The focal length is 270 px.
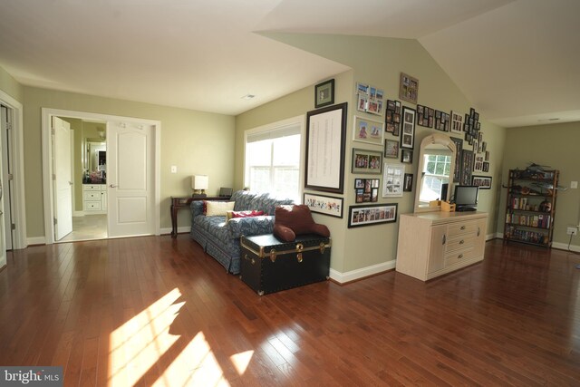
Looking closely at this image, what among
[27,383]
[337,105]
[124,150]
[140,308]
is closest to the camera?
[27,383]

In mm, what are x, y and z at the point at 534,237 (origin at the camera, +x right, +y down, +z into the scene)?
(4887, 889, 5441)

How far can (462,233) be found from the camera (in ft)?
12.5

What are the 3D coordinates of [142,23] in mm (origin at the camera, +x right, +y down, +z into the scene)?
(-1210, -1400, 2234)

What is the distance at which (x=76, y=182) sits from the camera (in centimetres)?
661

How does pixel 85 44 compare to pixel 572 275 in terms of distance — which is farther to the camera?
pixel 572 275

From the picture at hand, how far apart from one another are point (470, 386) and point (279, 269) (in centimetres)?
175

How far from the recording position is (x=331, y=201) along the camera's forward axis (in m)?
3.26

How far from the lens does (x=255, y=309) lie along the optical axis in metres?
2.50

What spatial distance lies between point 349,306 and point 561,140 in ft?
19.1

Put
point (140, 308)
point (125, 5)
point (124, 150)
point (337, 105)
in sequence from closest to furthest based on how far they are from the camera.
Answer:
point (125, 5), point (140, 308), point (337, 105), point (124, 150)

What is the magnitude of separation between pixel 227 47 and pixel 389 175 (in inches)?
93.9

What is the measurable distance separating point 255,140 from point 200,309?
3.20 metres

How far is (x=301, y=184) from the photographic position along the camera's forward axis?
3.72m

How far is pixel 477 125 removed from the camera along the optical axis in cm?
495

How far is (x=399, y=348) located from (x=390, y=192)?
1981mm

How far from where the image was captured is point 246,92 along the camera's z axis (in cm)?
400

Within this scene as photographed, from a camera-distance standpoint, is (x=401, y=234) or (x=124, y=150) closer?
(x=401, y=234)

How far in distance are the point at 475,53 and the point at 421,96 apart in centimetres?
91

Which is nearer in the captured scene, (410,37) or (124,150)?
(410,37)

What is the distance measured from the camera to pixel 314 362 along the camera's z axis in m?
1.83

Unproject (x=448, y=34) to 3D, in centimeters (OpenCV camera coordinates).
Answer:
(203, -204, 349)

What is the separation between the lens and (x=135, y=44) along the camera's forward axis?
8.54 feet
